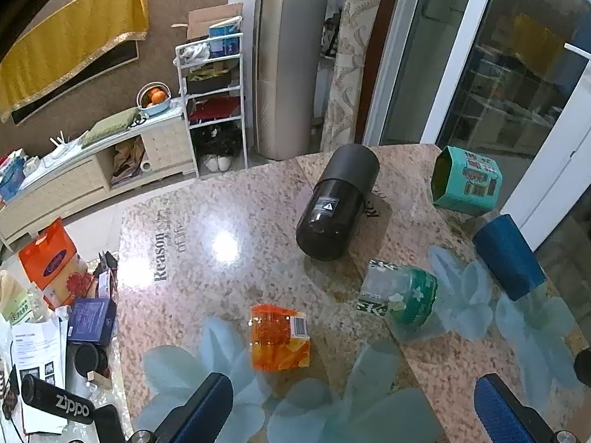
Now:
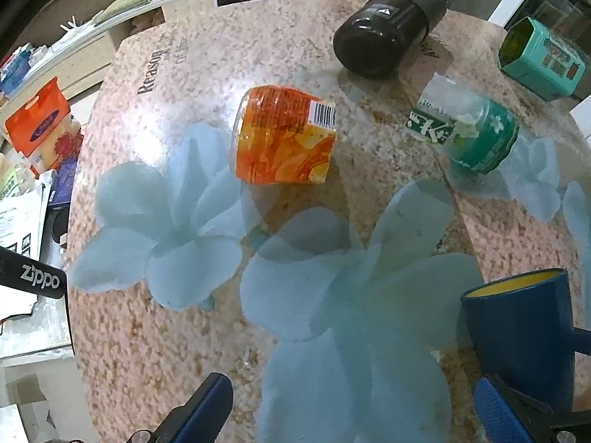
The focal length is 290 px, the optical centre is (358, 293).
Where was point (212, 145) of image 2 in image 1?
[226, 335]
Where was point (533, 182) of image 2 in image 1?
[465, 309]
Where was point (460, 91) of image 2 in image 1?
[389, 277]
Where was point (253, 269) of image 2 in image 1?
[273, 423]
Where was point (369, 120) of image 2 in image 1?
[331, 301]
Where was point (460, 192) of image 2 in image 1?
[404, 342]
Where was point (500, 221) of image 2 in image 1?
[438, 354]
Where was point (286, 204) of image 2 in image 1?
[286, 379]
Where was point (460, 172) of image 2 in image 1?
[402, 328]
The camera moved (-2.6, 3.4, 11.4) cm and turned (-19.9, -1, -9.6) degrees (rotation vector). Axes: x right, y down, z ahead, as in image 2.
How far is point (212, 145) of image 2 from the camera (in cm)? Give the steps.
Match in image 1: (226, 335)
Lens distortion: too large to triangulate
Depth by eye ≈ 18.3 cm
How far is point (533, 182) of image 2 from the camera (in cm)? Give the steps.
Match in image 1: (465, 309)
Lens distortion: too large to triangulate
Depth by eye ≈ 24.7 cm
